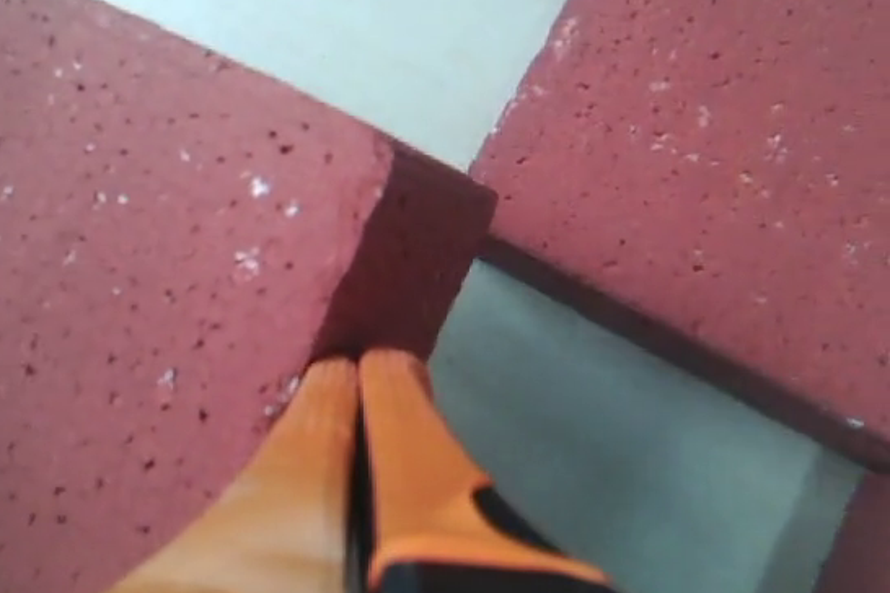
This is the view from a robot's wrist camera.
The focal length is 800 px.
Relative to my fingers, the brick at pixel (113, 232) is on my left.
